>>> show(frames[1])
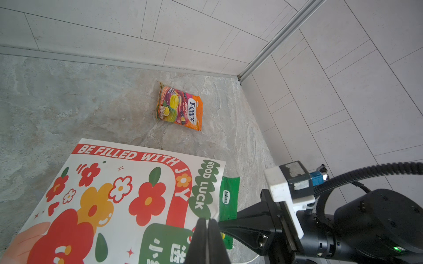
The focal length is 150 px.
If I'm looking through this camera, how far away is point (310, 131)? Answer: 24.9 inches
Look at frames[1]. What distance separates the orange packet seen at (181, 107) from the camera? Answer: 19.5 inches
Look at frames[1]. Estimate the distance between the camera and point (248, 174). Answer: 23.2 inches
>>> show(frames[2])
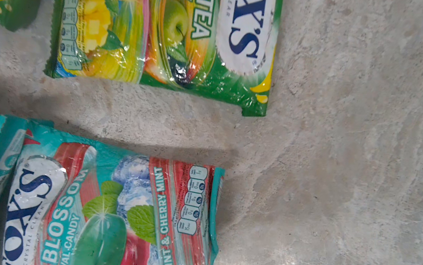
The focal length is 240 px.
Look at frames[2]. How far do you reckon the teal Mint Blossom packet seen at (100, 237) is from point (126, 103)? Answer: 3.7 inches
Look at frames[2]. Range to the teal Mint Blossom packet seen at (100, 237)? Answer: 5.9 inches
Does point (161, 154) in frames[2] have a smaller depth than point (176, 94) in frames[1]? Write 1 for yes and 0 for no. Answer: 1
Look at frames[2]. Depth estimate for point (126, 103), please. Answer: 7.5 inches
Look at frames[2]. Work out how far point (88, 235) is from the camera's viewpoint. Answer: 5.9 inches
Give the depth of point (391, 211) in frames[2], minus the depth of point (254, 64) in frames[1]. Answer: -23.7 inches
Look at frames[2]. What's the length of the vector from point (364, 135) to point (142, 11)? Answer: 6.6 inches
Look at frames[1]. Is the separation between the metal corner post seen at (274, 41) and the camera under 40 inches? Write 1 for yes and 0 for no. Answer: 1
